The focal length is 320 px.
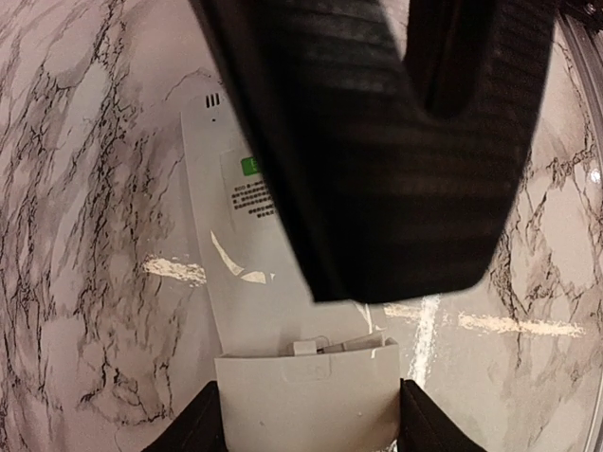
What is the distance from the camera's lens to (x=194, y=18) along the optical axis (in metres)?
0.151

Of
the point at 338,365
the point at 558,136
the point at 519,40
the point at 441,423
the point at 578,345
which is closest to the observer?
the point at 519,40

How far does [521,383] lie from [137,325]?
6.48 inches

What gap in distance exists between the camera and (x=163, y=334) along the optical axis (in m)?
0.112

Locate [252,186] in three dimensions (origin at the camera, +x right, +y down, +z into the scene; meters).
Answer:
(-0.016, -0.013, 0.106)

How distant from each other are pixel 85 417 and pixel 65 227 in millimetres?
87

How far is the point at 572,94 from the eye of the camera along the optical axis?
142 millimetres

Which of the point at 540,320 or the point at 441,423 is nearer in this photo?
the point at 441,423

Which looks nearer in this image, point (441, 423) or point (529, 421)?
point (441, 423)

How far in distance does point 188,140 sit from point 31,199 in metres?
0.099

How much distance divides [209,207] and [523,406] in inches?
6.15

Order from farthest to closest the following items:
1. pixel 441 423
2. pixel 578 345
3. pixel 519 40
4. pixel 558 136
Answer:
pixel 558 136 > pixel 578 345 > pixel 441 423 > pixel 519 40

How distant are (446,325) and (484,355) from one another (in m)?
0.023

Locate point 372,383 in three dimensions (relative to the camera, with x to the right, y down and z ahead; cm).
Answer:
(2.0, 4.5, 8.2)

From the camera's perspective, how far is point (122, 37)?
0.149 meters

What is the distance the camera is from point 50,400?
103 millimetres

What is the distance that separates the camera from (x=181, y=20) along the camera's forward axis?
5.93 inches

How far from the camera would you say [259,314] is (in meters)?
0.099

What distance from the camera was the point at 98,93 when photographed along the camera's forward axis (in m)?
0.139

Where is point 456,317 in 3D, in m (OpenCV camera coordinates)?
(0.061, 0.036, 0.113)

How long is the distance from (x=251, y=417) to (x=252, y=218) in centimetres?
6.2

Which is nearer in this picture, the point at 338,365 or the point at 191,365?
the point at 338,365

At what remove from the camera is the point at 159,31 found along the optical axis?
149 millimetres
